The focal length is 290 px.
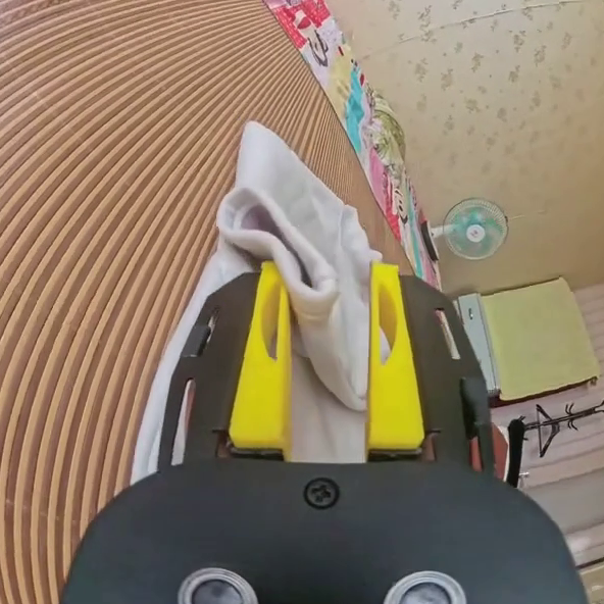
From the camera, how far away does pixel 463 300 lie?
7.957 ft

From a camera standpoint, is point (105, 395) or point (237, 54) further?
point (237, 54)

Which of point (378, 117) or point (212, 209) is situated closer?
point (212, 209)

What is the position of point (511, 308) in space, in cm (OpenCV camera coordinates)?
(194.0, 10.9, 224.8)

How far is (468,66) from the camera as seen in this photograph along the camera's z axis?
918 millimetres

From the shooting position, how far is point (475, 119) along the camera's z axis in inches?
45.13

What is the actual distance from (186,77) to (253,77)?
5.84 inches

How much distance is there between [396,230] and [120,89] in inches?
35.51

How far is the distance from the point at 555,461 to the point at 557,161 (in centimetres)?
247.4

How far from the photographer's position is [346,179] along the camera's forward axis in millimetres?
589

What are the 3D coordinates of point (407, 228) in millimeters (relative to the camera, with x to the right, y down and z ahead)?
(427, -296, 1091)

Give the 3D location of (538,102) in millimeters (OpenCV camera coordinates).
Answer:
(1232, -1029, 943)

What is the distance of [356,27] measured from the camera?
0.885 meters

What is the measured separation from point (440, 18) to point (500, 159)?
2.952ft

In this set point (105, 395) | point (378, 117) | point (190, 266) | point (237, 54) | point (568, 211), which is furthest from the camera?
point (568, 211)

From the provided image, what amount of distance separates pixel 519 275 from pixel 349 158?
2.433m

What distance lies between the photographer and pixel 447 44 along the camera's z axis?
2.810ft

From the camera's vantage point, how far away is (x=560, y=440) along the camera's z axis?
1.756m

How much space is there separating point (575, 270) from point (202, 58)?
324.9cm

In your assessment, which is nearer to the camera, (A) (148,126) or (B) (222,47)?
(A) (148,126)

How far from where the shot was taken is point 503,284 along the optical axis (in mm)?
2298

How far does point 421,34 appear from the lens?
849mm

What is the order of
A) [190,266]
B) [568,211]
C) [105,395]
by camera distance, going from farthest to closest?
1. [568,211]
2. [190,266]
3. [105,395]
